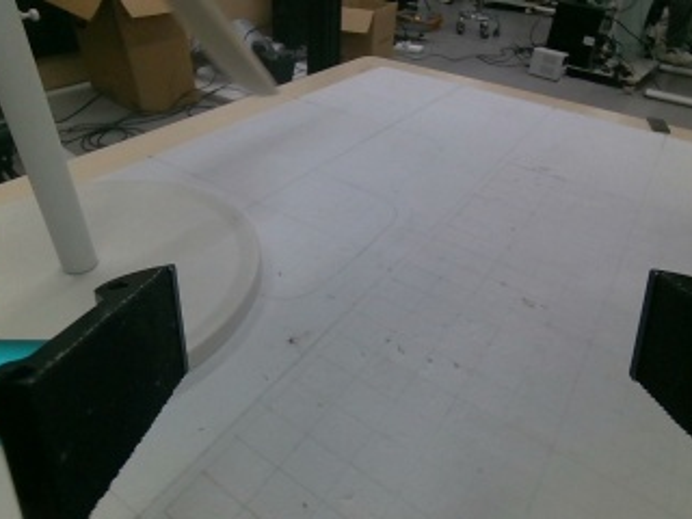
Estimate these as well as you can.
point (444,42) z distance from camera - 3254mm
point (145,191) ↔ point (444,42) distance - 3359mm
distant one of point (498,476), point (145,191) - point (145,191)
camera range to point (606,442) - 214mm
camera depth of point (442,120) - 526mm
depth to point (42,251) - 294mm
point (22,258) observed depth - 289mm
